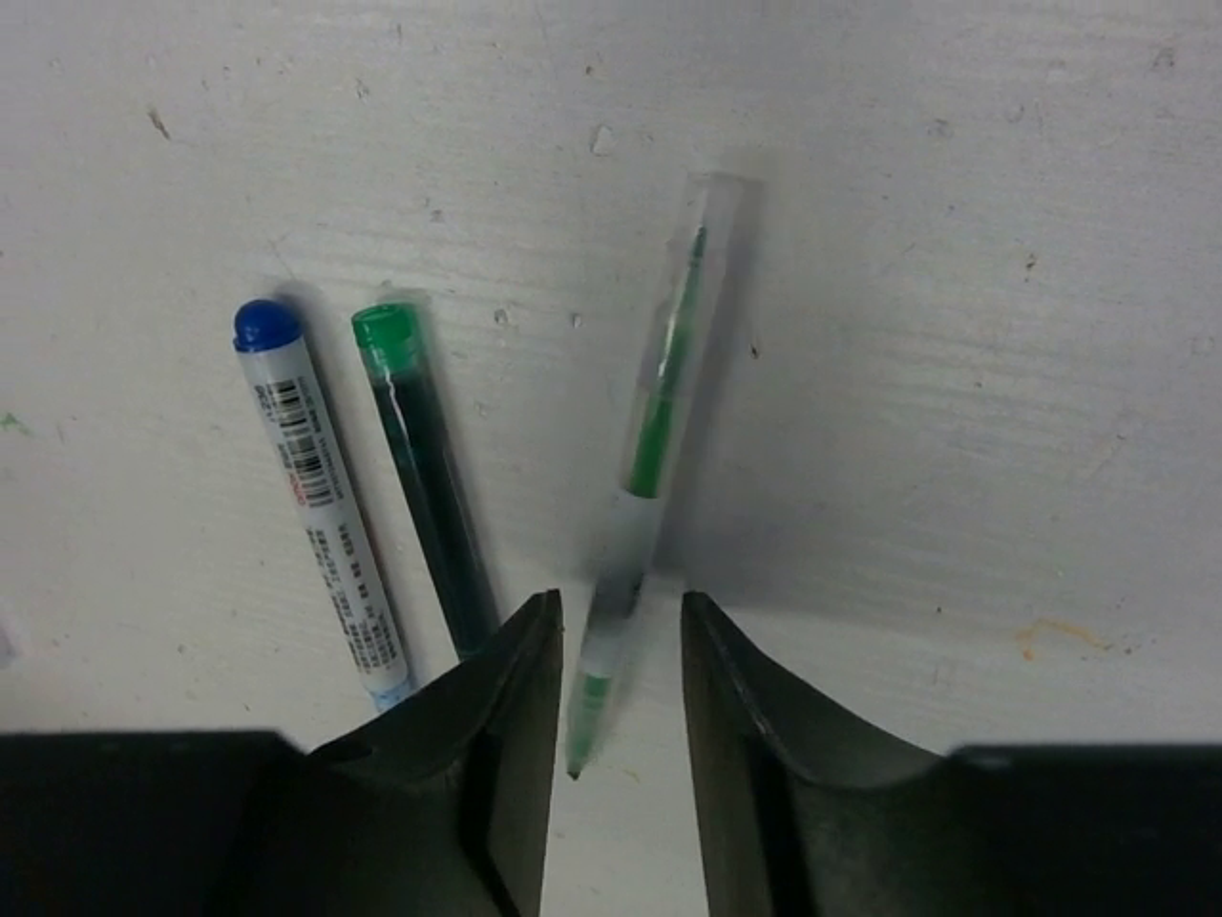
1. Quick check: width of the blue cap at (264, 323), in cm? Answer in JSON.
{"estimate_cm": 1}
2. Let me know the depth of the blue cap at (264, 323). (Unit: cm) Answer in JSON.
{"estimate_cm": 13}
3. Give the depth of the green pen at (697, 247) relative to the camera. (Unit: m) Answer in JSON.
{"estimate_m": 0.12}
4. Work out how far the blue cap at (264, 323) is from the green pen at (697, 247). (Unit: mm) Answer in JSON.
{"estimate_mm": 76}
